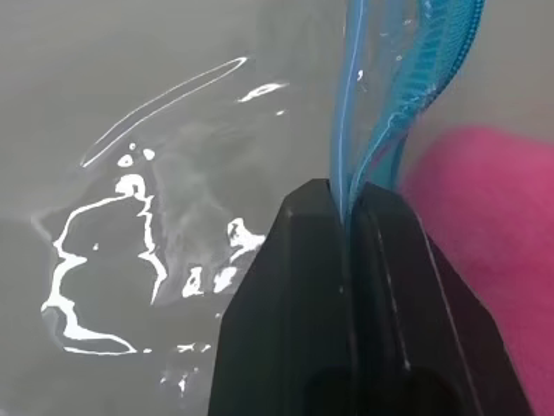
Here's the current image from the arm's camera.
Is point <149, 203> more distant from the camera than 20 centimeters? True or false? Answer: False
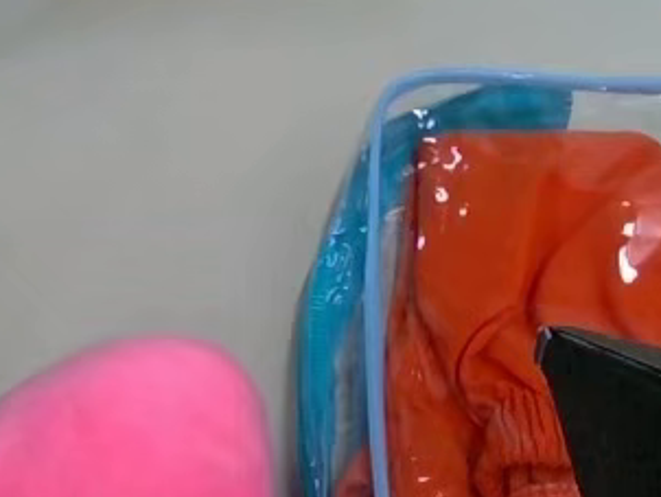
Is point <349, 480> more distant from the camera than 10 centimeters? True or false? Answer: True
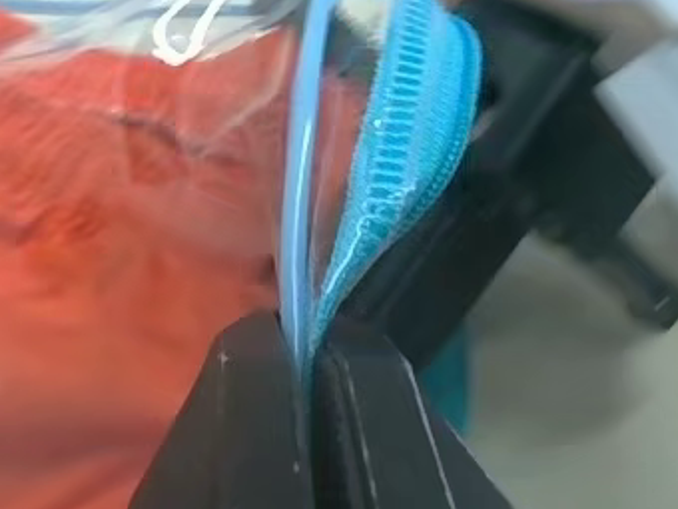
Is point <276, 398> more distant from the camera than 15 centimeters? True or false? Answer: False
